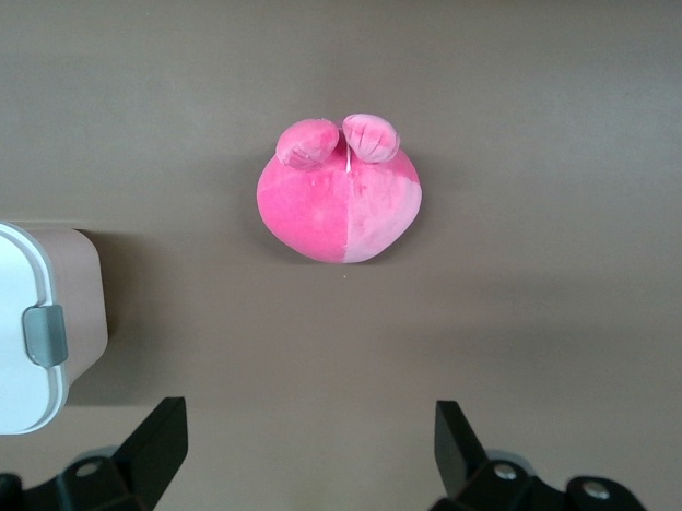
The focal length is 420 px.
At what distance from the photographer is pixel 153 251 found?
581 mm

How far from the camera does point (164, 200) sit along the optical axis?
568mm

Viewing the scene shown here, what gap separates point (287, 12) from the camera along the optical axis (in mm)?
524

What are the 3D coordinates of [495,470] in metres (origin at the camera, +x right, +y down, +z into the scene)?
(0.039, 0.054, 0.105)

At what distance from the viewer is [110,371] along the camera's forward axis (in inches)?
24.20

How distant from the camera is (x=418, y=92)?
538mm

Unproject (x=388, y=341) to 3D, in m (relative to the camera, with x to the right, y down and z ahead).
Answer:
(0.067, 0.121, 0.599)

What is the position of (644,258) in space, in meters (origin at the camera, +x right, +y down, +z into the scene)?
(0.415, 0.004, 0.570)

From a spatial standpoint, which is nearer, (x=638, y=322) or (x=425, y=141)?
(x=425, y=141)

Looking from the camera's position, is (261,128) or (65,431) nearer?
(261,128)

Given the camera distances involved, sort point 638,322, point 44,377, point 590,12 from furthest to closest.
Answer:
point 638,322 → point 590,12 → point 44,377

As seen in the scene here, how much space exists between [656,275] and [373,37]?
0.498 metres

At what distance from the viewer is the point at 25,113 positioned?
55.1 cm

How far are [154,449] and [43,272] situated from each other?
0.408 meters

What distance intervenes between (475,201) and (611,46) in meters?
0.251

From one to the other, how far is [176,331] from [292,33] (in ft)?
1.412

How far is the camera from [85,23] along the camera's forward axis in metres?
0.530

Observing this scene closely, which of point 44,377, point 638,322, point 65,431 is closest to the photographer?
point 44,377

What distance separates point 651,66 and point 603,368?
1.341 ft

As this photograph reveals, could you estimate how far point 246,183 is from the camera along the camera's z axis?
563mm

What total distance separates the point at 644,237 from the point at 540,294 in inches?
6.17

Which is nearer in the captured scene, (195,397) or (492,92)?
(492,92)

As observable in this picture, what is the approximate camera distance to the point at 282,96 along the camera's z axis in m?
0.542
